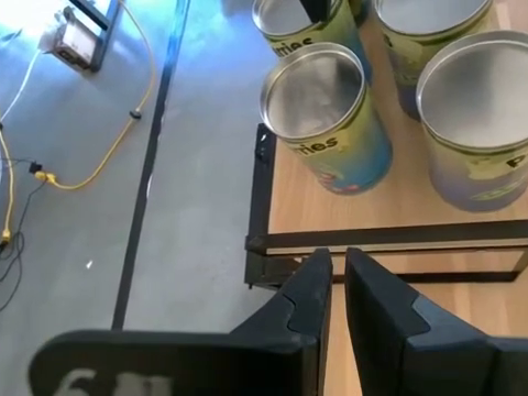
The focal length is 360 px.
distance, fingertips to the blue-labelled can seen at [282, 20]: 20.3 centimeters
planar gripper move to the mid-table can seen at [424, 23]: 5.9 centimeters to the right, 8.2 centimeters up
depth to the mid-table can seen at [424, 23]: 20.4 centimeters
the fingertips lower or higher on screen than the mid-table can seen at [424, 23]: lower
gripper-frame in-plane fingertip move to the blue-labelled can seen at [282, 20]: 2.6 centimeters to the left, 9.0 centimeters up
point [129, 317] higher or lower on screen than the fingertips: lower
